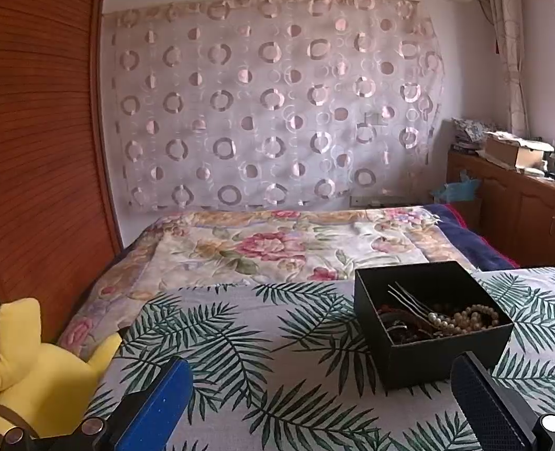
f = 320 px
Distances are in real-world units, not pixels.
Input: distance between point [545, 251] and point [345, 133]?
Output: 144 centimetres
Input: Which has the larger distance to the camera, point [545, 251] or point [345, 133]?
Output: Point [345, 133]
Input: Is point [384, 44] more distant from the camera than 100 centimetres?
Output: Yes
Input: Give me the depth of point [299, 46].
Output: 187 centimetres
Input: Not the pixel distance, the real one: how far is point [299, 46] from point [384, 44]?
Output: 56 centimetres
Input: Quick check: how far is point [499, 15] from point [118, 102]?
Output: 267 centimetres
